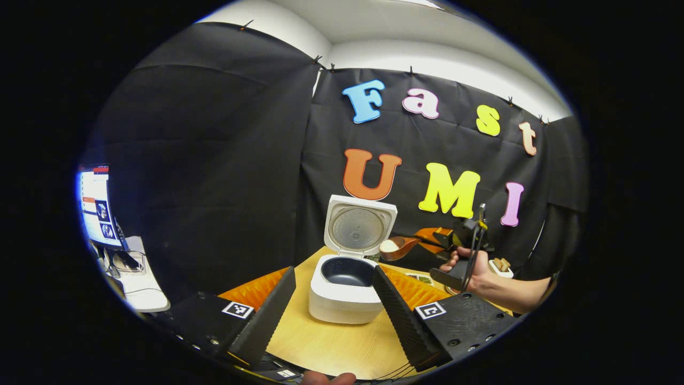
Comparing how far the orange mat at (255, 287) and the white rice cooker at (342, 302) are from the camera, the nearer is the orange mat.
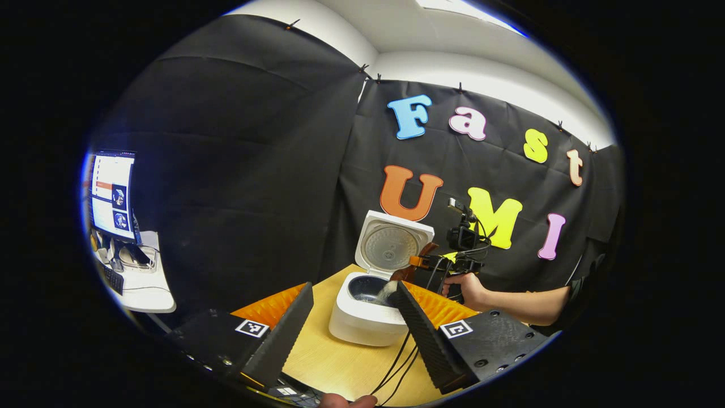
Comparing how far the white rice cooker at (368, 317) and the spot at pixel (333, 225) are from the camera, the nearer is the white rice cooker at (368, 317).
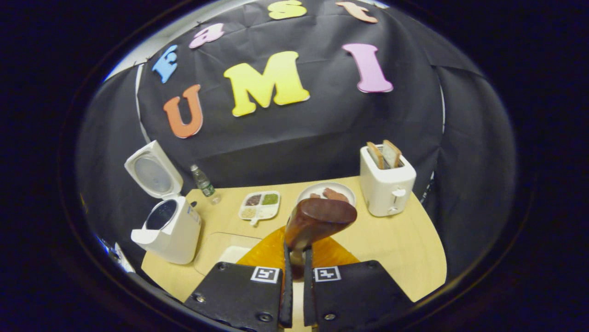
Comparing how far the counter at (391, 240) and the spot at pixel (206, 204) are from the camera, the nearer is the counter at (391, 240).
